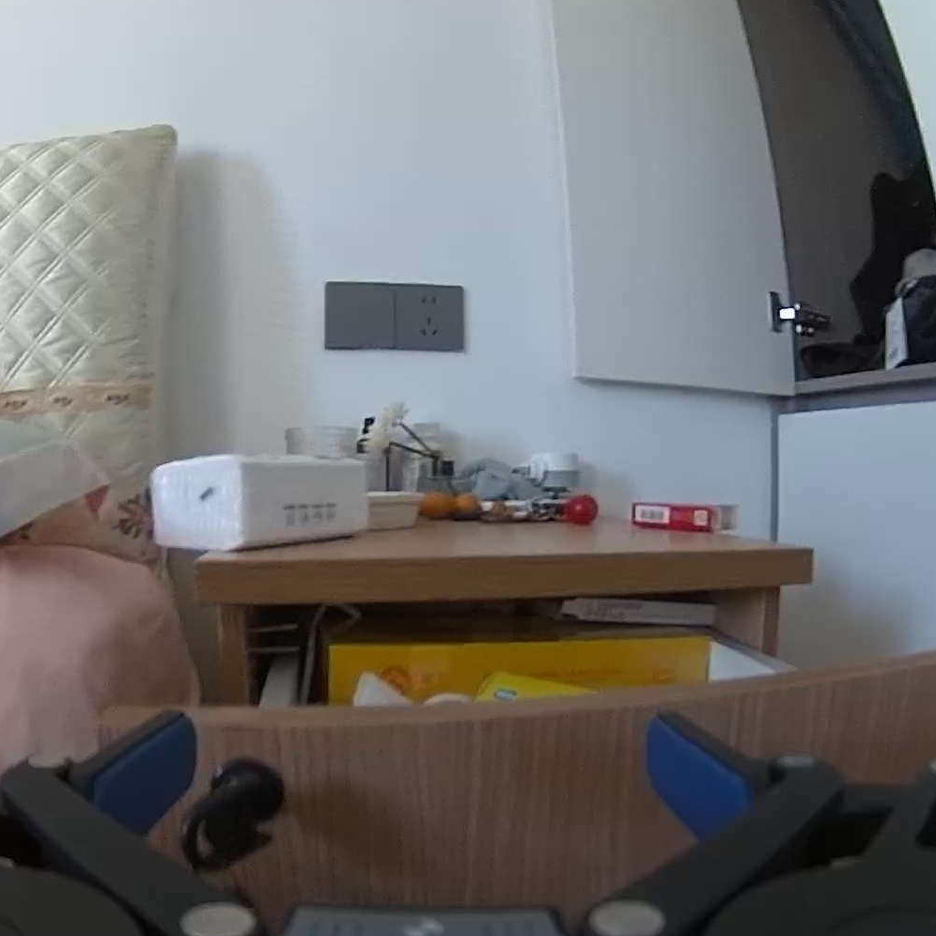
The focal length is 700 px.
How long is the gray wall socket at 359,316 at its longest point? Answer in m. 0.169
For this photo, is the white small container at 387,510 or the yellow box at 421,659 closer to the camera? yellow box
